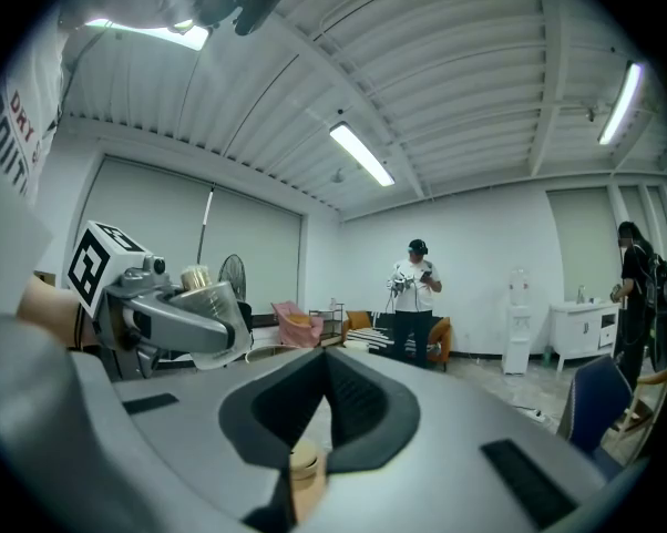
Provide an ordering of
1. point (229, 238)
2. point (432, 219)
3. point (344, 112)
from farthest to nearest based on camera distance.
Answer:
point (432, 219) → point (229, 238) → point (344, 112)

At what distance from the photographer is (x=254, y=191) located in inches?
93.93

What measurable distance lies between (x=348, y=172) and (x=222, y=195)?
2044 mm

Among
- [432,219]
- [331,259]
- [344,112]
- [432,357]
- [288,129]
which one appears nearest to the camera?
[344,112]

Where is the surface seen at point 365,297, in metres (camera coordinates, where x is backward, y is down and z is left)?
(-3.366, 0.639, -0.650)

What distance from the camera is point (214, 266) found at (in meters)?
2.097

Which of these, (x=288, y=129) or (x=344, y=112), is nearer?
(x=344, y=112)

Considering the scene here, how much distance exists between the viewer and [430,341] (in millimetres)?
1961

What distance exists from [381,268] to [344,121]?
2554 mm

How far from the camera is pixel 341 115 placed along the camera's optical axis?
144.4 centimetres

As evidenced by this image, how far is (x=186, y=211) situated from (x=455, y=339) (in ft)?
14.782

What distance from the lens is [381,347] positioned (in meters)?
2.327

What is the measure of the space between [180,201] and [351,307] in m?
3.586

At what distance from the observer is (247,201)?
251.0cm

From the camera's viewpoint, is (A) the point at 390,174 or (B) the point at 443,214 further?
(B) the point at 443,214

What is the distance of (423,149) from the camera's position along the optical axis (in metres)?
1.806

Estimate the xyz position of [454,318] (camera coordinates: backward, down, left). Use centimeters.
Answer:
(-230.1, 84.0, -195.7)

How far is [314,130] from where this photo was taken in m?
1.642

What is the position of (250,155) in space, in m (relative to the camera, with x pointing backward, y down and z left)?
(-1.987, -1.609, 1.186)

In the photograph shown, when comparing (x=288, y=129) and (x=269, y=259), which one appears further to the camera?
(x=269, y=259)

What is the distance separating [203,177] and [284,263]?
6.386 feet

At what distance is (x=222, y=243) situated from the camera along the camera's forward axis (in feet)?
7.214

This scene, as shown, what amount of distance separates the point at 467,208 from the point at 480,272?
1077mm
